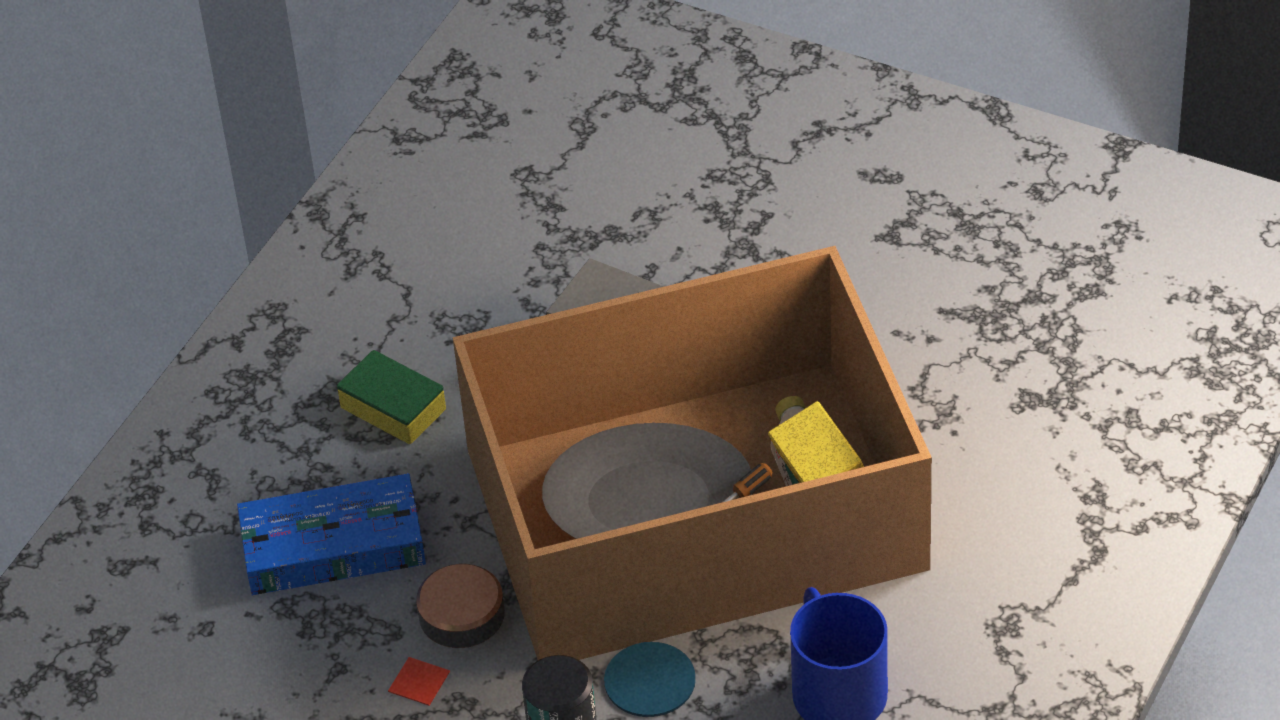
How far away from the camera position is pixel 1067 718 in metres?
3.358

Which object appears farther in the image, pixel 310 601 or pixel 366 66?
pixel 366 66

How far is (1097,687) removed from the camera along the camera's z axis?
11.094 ft

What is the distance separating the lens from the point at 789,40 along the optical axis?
402.9cm

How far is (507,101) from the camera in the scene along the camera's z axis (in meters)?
3.985

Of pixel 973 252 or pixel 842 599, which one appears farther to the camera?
pixel 973 252

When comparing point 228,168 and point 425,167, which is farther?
point 228,168

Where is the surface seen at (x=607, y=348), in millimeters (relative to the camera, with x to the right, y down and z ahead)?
(-33, -12, 3567)

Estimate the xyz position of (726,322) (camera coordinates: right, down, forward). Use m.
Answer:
(0.088, -0.038, 3.588)

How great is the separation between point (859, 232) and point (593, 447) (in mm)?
431

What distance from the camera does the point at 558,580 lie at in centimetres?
334.2

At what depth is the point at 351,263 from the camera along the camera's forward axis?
382.3 cm

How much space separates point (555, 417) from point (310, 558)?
0.304 meters

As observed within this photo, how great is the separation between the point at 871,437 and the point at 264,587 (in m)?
0.630

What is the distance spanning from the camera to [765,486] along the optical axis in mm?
3572

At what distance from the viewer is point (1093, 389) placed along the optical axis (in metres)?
3.642

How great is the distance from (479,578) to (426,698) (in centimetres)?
13.5
